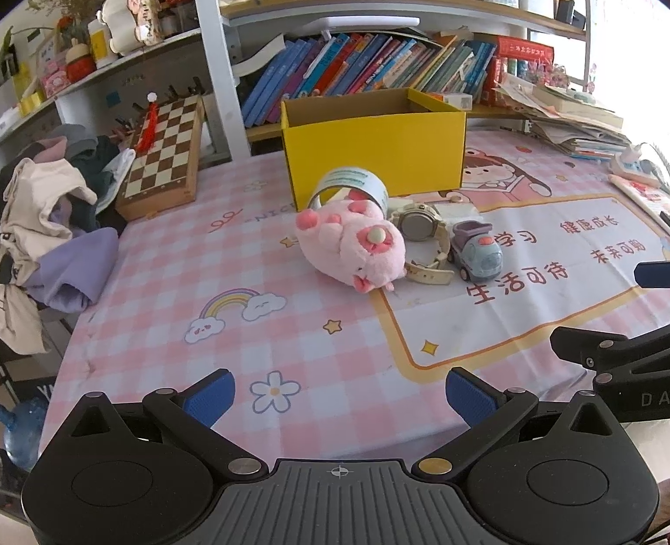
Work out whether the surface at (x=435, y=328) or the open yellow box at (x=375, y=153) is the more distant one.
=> The open yellow box at (x=375, y=153)
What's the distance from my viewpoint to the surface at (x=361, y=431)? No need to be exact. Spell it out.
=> Twenty centimetres
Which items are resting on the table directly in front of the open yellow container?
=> A pink plush toy, a wristwatch and a toy car
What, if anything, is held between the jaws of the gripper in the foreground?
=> Nothing
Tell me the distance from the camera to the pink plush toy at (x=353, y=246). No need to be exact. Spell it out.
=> Twenty-six centimetres
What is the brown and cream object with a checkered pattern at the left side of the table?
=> A wooden chessboard
